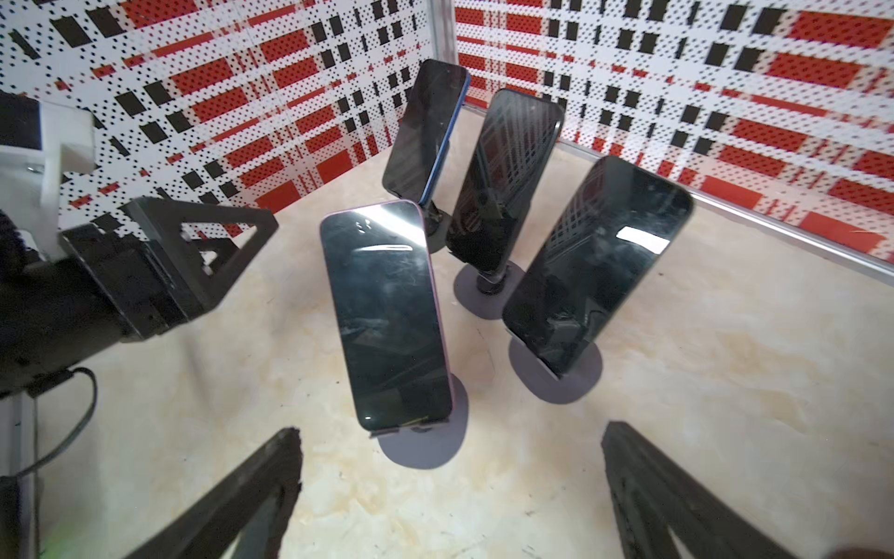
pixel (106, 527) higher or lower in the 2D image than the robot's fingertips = lower
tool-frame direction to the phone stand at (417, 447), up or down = down
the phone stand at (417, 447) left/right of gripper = left
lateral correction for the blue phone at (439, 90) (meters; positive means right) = -0.011
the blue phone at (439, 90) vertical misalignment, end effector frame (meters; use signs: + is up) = 0.101
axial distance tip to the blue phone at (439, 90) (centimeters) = 33.5
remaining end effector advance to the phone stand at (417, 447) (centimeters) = 11.7
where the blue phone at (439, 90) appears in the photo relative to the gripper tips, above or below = above
